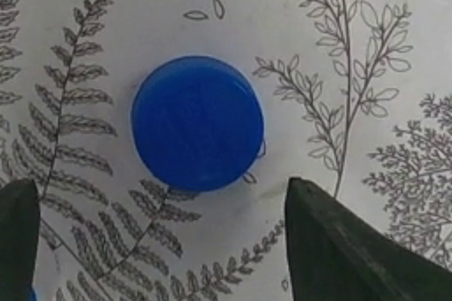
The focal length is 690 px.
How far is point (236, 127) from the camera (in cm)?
15.5
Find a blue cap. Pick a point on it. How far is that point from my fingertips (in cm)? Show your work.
Where the fingertips would meet: pixel (161, 195), depth: about 14.9 cm
Blue cap: pixel (196, 108), depth: about 15.4 cm
Forward = object depth - fingertip depth = 15.4 - 14.9 = 0.5 cm
Right of the fingertips: about 0.8 cm
Down from the fingertips: about -1.9 cm
Distance = sqrt(forward^2 + right^2 + down^2) = sqrt(0.5^2 + 0.8^2 + (-1.9)^2) = 2.1 cm
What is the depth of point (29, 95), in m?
0.16
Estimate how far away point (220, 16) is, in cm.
16.0
